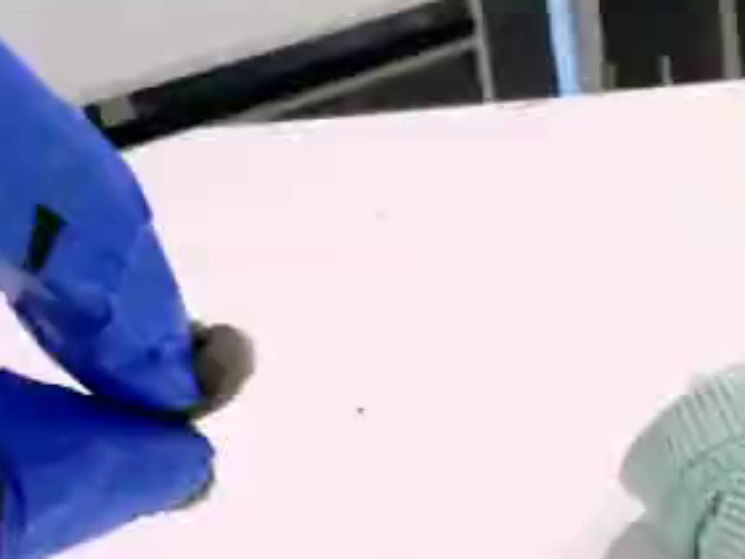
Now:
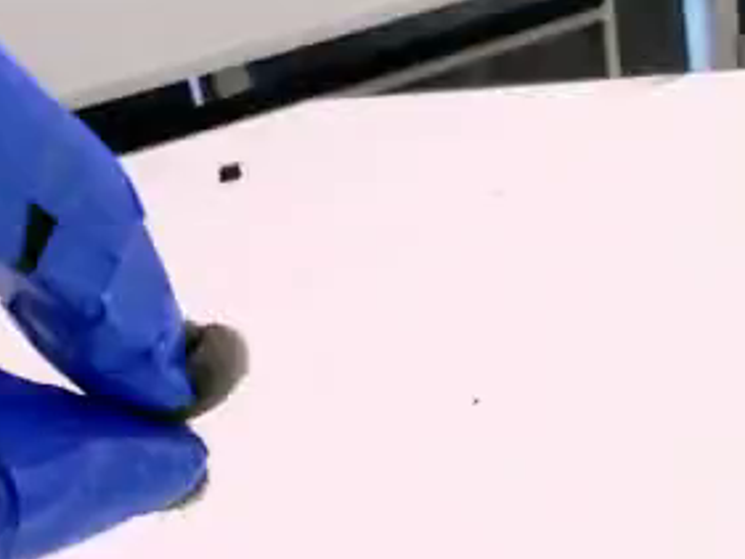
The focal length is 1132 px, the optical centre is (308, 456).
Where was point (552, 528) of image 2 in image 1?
[437, 525]
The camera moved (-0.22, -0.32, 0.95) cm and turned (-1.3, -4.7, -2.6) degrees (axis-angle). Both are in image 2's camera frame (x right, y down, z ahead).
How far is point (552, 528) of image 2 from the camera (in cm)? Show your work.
Same point in image 1: (437, 525)
Lens distortion: small
Without the rotation = (437, 525) rotated by (1.3, 4.7, 2.6) degrees = (529, 508)
Disparity in x = 529 - 552 = -23 px
Pixels from centre = 529 - 308 = 221 px
Depth = (focal length * move right - pixels from centre * move ahead) / disparity = (1132 * (-0.22) - 221 * 0.95) / (-23) = (-249.04 - 209.95) / (-23) = -458.99 / (-23) = 20.0 cm
